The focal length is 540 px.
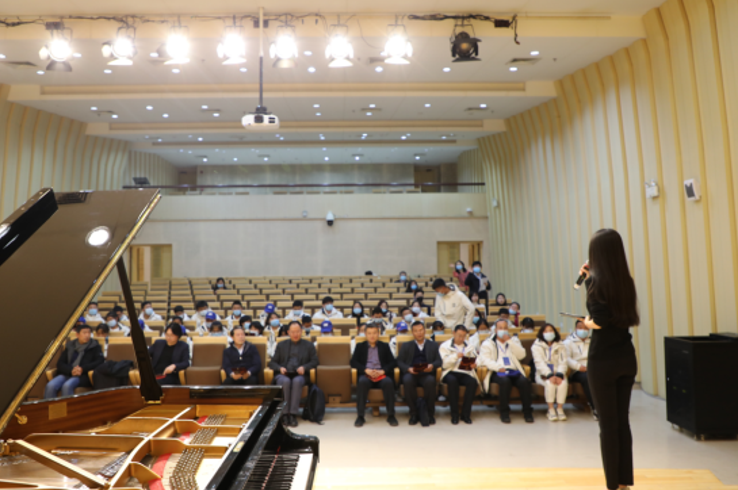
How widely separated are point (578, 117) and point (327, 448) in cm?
749

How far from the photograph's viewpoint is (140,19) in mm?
7329

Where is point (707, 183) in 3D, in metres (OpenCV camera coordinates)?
(3.91, -0.71, 6.37)

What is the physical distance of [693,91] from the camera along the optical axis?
21.5 feet

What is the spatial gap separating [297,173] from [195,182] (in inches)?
159

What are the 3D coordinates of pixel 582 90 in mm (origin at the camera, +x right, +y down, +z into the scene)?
(3698, -2684, 9469)

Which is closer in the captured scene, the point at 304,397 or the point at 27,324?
the point at 27,324

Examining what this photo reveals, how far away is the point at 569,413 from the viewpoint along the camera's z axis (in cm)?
646

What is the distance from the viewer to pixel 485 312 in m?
11.9

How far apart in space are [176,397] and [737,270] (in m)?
5.79

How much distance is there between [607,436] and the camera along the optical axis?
305 centimetres

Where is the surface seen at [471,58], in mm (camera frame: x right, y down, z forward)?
(1374, -2492, 7284)

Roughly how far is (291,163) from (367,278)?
23.9 feet

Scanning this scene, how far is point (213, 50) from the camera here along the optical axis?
803 centimetres

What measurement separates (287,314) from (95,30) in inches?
259

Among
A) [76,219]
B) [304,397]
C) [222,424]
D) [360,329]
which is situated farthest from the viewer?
[360,329]

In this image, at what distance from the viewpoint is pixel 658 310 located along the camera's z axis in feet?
24.3

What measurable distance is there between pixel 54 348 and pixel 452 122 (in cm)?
1260

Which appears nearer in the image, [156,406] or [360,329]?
[156,406]

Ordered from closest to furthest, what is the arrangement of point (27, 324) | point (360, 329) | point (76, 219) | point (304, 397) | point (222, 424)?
point (27, 324)
point (76, 219)
point (222, 424)
point (304, 397)
point (360, 329)

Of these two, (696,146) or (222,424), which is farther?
(696,146)

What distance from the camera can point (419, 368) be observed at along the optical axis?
632 cm

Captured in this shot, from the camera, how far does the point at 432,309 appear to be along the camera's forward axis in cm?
1207
